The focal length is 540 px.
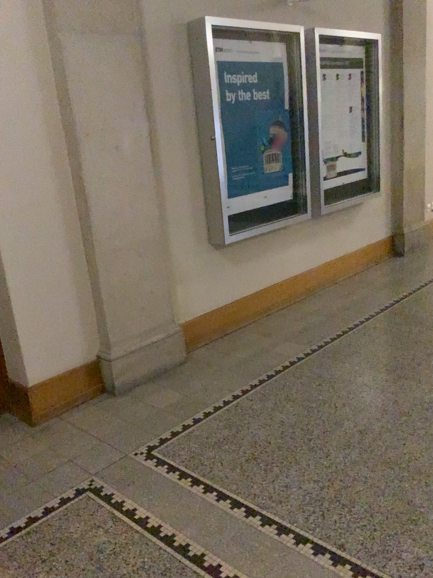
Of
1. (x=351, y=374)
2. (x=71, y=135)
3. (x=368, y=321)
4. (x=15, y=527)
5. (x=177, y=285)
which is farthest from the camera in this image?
(x=368, y=321)

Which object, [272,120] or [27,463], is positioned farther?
[272,120]

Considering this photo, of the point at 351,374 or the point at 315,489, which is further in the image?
the point at 351,374

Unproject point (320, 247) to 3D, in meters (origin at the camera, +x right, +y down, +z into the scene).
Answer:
(0.95, -0.38, 4.96)

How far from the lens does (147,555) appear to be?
79.3 inches

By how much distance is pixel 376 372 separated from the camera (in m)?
3.28

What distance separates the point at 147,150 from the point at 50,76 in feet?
2.28

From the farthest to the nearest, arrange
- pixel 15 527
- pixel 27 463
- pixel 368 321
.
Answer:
pixel 368 321, pixel 27 463, pixel 15 527

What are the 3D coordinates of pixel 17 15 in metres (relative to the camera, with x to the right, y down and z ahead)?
(-1.01, -1.39, 2.71)

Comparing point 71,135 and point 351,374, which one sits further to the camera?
point 351,374

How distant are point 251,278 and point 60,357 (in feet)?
5.87

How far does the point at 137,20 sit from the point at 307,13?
6.23ft

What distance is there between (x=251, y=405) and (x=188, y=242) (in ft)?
4.34

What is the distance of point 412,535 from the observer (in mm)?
1997

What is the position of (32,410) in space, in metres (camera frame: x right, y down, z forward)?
(-1.03, 0.68, 3.02)

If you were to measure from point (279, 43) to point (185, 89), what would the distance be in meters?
1.00

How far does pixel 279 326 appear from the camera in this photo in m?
4.19

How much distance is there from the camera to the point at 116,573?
1944 mm

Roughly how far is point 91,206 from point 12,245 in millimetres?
488

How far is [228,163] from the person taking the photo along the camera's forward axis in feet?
12.9

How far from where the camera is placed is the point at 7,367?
308 cm

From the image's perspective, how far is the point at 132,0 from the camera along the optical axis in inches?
123

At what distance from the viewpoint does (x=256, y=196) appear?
164 inches
